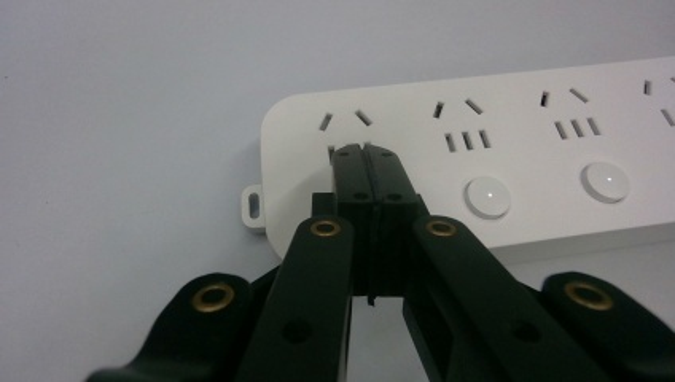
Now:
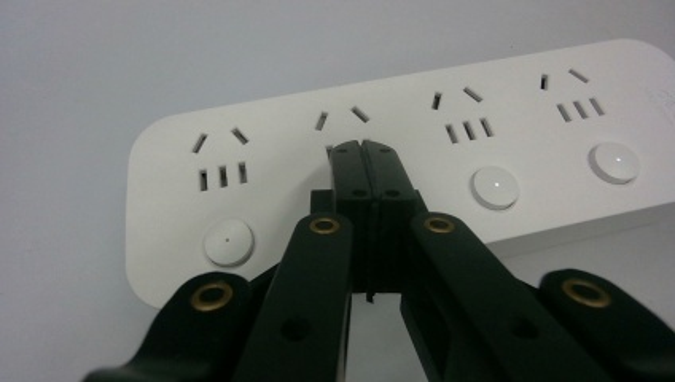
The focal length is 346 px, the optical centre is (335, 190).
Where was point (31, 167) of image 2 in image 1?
[141, 136]
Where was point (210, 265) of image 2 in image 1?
hidden
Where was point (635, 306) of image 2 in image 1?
on the gripper
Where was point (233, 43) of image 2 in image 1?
[325, 32]
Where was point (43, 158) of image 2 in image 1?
[152, 127]
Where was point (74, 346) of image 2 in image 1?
hidden
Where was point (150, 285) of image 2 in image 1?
hidden
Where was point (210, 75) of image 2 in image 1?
[306, 61]
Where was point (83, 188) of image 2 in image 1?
[191, 158]
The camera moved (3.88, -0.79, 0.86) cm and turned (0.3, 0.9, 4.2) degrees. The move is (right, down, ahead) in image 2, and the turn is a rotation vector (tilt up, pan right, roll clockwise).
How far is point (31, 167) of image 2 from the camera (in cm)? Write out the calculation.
Match in image 1: (141, 136)
Lens distortion: small
Without the rotation = (141, 136) rotated by (-0.3, -0.9, -4.2) degrees = (131, 152)
Shift in x = 131 - 31 = 100 px
Pixels from centre = 131 - 335 = -204 px
Depth = (focal length × move right - pixels from centre × move ahead) / shift = (346 × 3.88 - (-204) × 0.86) / 100 = (1342.48 - (-175.44)) / 100 = 1517.92 / 100 = 15.2 cm
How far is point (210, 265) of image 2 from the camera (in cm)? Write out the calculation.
Match in image 1: hidden, so can't triangulate
Estimated depth ≈ 10.0 cm
